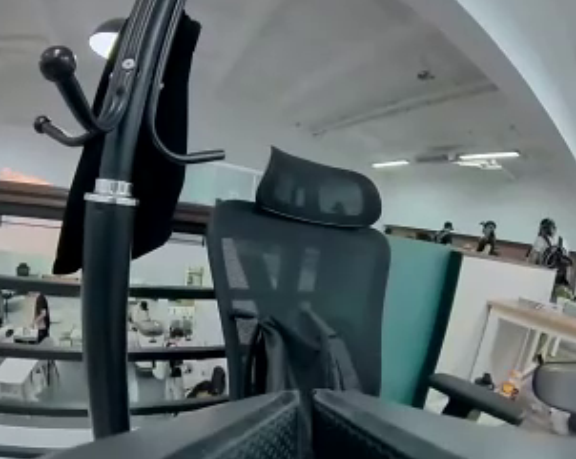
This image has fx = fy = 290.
Query: Please report the distance between the lens and the spot at (102, 419). Tell me briefly.
Result: That's 250 millimetres.
Query: Quick one: depth of the dark bag at (144, 143)? Tell me briefly.
Result: The camera is 279 millimetres from the dark bag at (144, 143).
Query: Ranking the spot at (130, 162) and the spot at (401, 391) by distance from the camera, which comes out farther? Tell me briefly.
Result: The farther one is the spot at (401, 391).
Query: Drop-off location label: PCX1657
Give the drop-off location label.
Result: The drop-off location label is PCX1657.
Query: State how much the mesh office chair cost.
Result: Can't tell from the photo
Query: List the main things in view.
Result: Mesh office chair, coat stand, dark garments, railing, green panel, tables, people, ceiling lights
Query: If you measured straight from the spot at (414, 345) to the dark bag at (144, 143) with a ruler, what would you get? Tell me briefly.
Result: approx 1149 millimetres
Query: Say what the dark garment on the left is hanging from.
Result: A black coat stand
